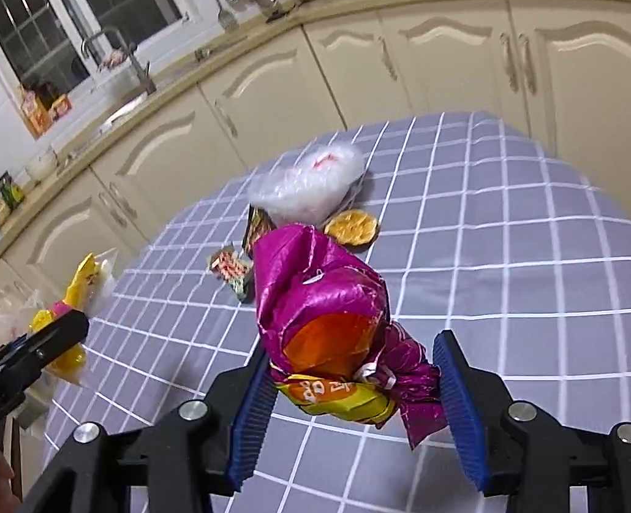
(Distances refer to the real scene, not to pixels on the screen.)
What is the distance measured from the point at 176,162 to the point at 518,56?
3.355 ft

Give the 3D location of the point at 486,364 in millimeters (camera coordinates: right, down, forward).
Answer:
(89, 58, 179)

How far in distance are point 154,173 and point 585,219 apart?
117.4 centimetres

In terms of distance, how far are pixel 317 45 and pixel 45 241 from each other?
3.695 feet

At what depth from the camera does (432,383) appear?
0.354 feet

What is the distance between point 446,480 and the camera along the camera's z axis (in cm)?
14.8

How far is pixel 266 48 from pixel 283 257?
126.2 centimetres

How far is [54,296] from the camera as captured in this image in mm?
1053

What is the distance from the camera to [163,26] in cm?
145.9

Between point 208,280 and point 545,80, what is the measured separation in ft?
2.485

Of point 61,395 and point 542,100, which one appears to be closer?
point 61,395

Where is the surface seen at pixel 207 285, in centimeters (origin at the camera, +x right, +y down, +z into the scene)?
(-10.1, 2.7, 34.1)

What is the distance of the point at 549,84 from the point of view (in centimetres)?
62.7

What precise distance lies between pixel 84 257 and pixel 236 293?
3.413 feet

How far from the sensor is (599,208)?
205 millimetres

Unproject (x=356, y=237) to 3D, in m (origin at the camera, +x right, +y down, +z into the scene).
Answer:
(0.031, -0.014, 0.285)

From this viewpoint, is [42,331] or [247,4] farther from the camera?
[247,4]

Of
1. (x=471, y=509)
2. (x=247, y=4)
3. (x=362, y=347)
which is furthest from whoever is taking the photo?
(x=247, y=4)

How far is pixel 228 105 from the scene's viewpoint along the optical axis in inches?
45.74

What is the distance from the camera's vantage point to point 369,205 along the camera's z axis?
1.047ft

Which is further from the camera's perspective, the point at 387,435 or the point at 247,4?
the point at 247,4

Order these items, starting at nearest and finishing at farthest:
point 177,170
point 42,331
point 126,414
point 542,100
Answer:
point 42,331, point 126,414, point 542,100, point 177,170

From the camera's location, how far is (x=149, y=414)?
0.853 feet
